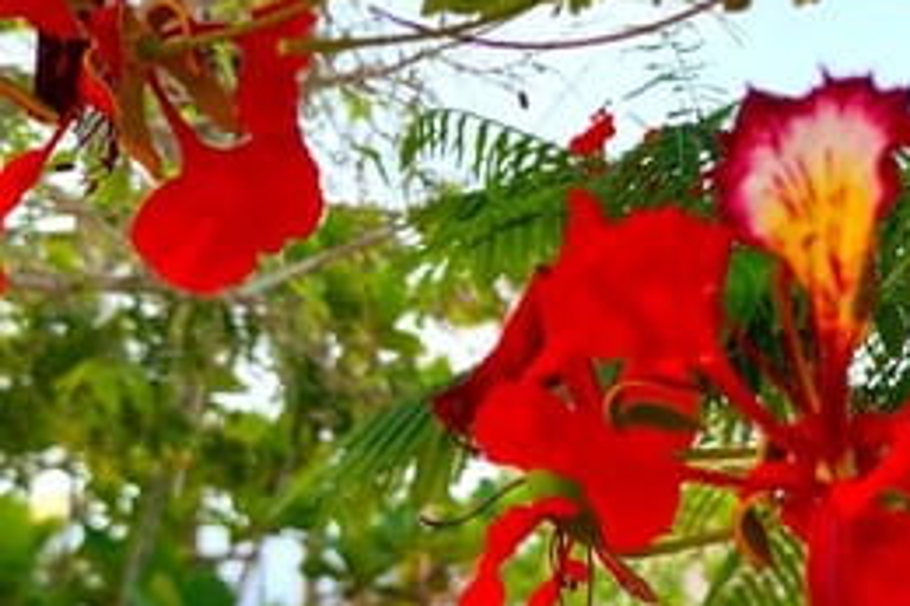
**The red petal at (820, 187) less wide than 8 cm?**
yes

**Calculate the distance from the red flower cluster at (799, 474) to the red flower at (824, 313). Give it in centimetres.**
3.2 cm

